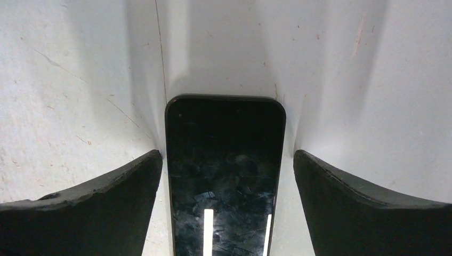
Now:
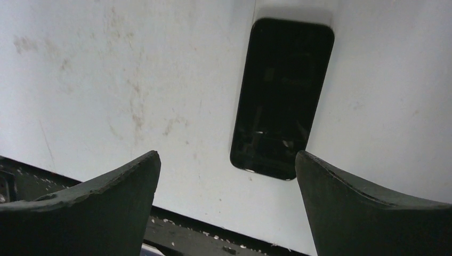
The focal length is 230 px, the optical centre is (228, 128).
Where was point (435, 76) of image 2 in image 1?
[412, 143]
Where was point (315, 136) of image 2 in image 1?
[280, 230]
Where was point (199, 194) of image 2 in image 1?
out of view
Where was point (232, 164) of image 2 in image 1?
out of view
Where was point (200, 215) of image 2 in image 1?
out of view
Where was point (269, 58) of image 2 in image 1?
[201, 151]
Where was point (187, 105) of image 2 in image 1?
hidden
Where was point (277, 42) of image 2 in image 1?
[207, 129]
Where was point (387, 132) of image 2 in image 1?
hidden
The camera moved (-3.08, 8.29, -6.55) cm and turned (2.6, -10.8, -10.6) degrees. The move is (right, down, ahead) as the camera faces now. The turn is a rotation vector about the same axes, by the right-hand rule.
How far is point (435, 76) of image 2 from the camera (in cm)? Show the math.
In image 1: (412, 143)
Lens distortion: small
Corrected for the turn = (412, 143) rotated by (-2.6, 10.8, 10.6) degrees = (490, 203)
Shift in y = 203 - 76 = 127 px
Pixels from centre = 203 - 128 = 75 px
Depth = (focal length × move down - pixels from centre × move ahead) / shift = (230 × 8.29 - 75 × (-6.55)) / 127 = (1906.7 - (-491.25)) / 127 = 2397.95 / 127 = 18.9 cm
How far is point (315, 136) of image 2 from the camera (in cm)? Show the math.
In image 1: (280, 230)
Lens distortion: small
Corrected for the turn = (280, 230) rotated by (-2.6, 10.8, 10.6) degrees = (307, 262)
Shift in y = 262 - 136 = 126 px
Pixels from centre = 262 - 128 = 134 px
Depth = (focal length × move down - pixels from centre × move ahead) / shift = (230 × 8.29 - 134 × (-6.55)) / 126 = (1906.7 - (-877.7)) / 126 = 2784.4 / 126 = 22.1 cm
